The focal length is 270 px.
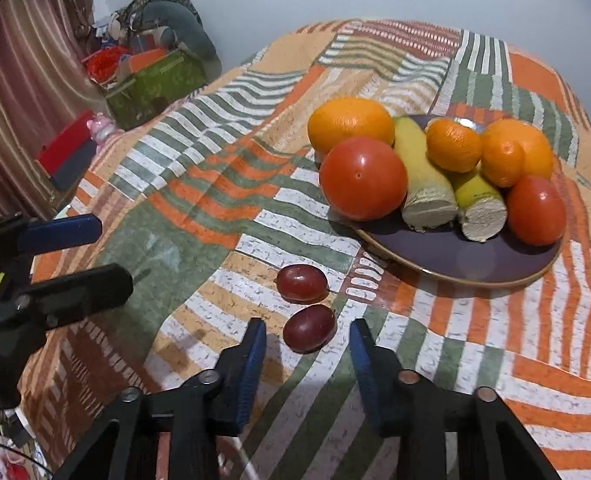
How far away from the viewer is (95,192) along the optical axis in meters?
0.247

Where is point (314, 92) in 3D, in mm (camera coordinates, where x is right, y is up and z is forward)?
(22, 182, 293)

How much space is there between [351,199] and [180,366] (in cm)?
13.1

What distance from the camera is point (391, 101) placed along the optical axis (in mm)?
247

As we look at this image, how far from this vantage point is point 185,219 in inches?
8.37

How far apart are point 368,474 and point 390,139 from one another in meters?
0.195

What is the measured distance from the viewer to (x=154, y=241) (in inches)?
7.60

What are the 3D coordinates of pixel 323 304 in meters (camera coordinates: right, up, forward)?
(0.015, -0.035, 0.142)

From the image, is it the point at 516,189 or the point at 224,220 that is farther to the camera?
the point at 224,220

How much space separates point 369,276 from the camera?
0.483 feet

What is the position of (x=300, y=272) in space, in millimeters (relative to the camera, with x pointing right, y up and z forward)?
(2, -17, 141)

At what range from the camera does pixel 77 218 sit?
11.8 centimetres

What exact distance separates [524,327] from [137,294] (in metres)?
0.249

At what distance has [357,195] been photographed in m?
0.134

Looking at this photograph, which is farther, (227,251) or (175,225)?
(175,225)

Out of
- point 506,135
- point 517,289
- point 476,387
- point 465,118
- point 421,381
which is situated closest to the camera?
point 421,381

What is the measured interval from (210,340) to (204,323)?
12 mm

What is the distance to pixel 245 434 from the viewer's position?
0.097m

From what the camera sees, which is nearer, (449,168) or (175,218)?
(449,168)

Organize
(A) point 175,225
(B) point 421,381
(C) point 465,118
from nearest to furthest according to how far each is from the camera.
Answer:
1. (B) point 421,381
2. (A) point 175,225
3. (C) point 465,118

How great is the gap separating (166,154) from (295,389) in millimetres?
273

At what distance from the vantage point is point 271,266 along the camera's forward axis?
0.162 m

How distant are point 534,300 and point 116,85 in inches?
65.34
